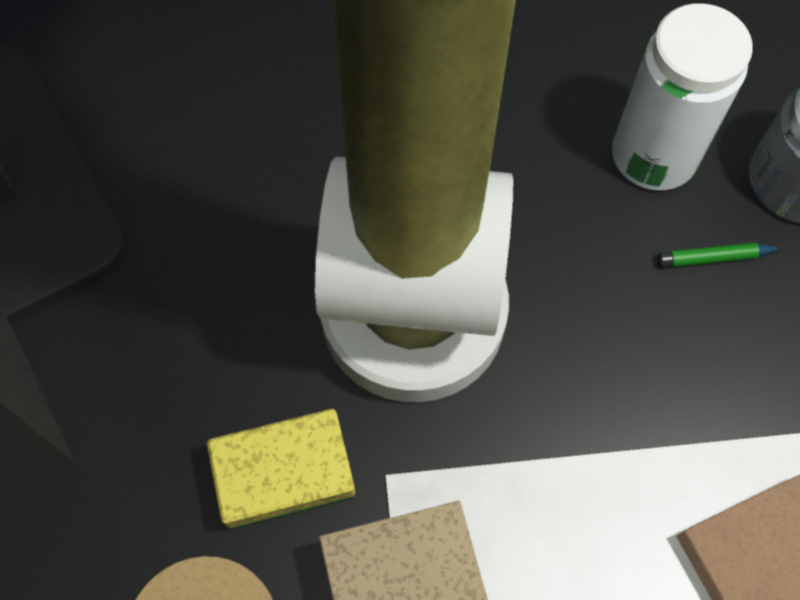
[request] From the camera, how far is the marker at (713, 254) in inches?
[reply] 28.4 inches.
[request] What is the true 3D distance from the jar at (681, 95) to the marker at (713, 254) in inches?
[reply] 5.2 inches.
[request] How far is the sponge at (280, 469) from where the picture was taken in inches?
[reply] 25.4 inches.
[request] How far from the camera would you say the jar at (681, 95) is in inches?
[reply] 25.3 inches.
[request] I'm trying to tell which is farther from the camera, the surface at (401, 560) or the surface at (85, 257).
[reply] The surface at (85, 257).
